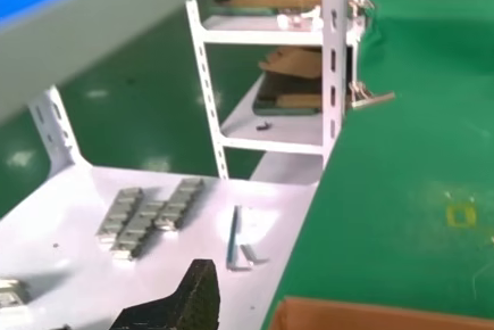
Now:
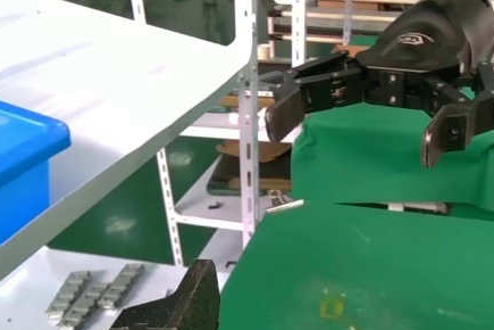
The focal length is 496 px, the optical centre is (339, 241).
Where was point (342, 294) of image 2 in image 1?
[470, 198]
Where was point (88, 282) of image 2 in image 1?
[140, 201]
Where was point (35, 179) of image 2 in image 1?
out of view
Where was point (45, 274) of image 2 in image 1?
[91, 194]
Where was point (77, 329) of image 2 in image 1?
[135, 254]
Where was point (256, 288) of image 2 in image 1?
[357, 194]
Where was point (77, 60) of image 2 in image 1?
out of view
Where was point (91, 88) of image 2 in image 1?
out of view
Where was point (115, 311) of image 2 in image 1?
[176, 232]
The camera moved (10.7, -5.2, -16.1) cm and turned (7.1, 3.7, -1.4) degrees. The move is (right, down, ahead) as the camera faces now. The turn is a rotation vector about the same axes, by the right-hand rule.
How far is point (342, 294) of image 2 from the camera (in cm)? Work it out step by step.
Same point in image 1: (470, 198)
Lens distortion: small
Corrected for the turn = (470, 198) rotated by (-7.1, -3.7, 1.4) degrees = (436, 263)
Shift in x = 436 − 342 = 94 px
Pixels from centre = 436 − 339 = 97 px
Depth = (focal length × move right − pixels from centre × move ahead) / shift = (496 × 10.7 − 97 × (-16.1)) / 94 = (5307.2 − (-1561.7)) / 94 = 6868.9 / 94 = 73.1 cm
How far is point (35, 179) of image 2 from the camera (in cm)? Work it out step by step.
Same point in image 1: out of view, so can't triangulate
Depth ≈ 33.3 cm
